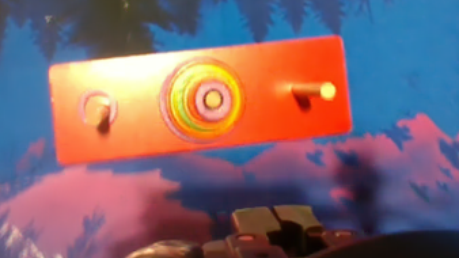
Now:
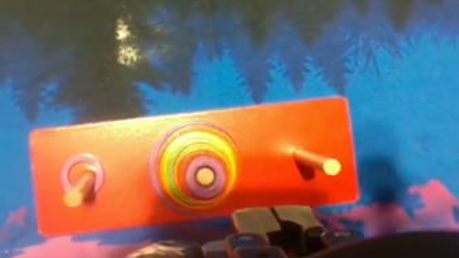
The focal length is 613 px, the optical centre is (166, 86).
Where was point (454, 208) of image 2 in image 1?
[440, 140]
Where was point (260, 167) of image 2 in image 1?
[261, 100]
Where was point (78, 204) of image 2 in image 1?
[93, 134]
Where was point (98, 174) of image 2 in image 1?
[112, 107]
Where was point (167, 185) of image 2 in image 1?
[176, 116]
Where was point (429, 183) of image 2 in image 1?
[417, 117]
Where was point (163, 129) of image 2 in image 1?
[173, 65]
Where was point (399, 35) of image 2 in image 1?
out of view
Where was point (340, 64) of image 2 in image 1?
[335, 7]
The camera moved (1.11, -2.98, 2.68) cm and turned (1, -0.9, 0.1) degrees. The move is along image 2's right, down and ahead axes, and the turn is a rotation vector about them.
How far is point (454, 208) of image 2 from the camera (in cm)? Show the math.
In image 1: (440, 140)
Lens distortion: small
Corrected for the turn = (440, 140) rotated by (-1, 0.9, -0.1) degrees = (452, 151)
Shift in y = 151 - 208 = -57 px
Pixels from centre = 151 - 86 = 65 px
Depth = (focal length * move down - pixels from centre * move ahead) / shift = (613 * (-2.98) - 65 * 2.68) / (-57) = (-1826.74 - 174.2) / (-57) = -2000.94 / (-57) = 35.1 cm
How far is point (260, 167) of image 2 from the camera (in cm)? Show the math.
In image 1: (261, 100)
Lens distortion: small
Corrected for the turn = (261, 100) rotated by (-1, 0.9, -0.1) degrees = (271, 111)
Shift in y = 111 - 167 = -56 px
Pixels from centre = 111 - 86 = 25 px
Depth = (focal length * move down - pixels from centre * move ahead) / shift = (613 * (-2.98) - 25 * 2.68) / (-56) = (-1826.74 - 67) / (-56) = -1893.74 / (-56) = 33.8 cm
